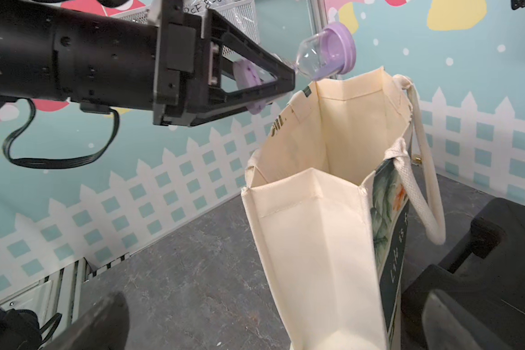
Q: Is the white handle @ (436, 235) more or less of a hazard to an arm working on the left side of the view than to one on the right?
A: less
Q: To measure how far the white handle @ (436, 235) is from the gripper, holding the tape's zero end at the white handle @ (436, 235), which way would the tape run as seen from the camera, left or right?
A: left
